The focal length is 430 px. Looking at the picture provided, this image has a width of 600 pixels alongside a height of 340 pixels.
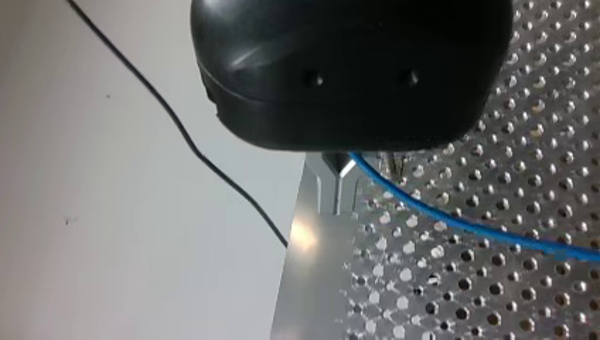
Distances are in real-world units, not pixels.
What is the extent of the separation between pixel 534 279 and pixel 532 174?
7.4 centimetres

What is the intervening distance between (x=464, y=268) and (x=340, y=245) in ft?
0.295

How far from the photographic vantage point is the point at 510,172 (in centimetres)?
31.4

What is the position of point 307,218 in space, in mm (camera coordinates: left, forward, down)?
(-2, 342, 28)

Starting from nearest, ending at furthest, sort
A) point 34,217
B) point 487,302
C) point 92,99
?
point 487,302 < point 34,217 < point 92,99

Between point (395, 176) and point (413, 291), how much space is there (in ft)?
0.283

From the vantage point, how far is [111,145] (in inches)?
44.75

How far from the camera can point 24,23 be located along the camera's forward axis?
1.360m

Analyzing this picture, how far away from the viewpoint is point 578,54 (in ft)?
1.069

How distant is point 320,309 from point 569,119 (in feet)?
0.749

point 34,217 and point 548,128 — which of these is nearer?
point 548,128

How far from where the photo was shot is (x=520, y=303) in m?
0.288

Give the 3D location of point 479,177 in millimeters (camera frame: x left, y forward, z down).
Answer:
(-129, 318, -4)

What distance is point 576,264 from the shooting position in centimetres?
28.6

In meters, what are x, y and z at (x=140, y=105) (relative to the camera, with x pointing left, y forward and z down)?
(0.437, 1.150, -0.207)

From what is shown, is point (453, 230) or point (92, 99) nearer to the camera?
point (453, 230)

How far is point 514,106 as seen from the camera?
0.326 meters

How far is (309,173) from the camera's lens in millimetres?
356

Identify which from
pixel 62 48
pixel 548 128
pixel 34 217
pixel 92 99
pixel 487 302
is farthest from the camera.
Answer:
pixel 62 48

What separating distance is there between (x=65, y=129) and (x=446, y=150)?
3.831 ft

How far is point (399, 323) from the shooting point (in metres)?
0.303

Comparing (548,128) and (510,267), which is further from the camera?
(548,128)

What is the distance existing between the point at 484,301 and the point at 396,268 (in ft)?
0.202
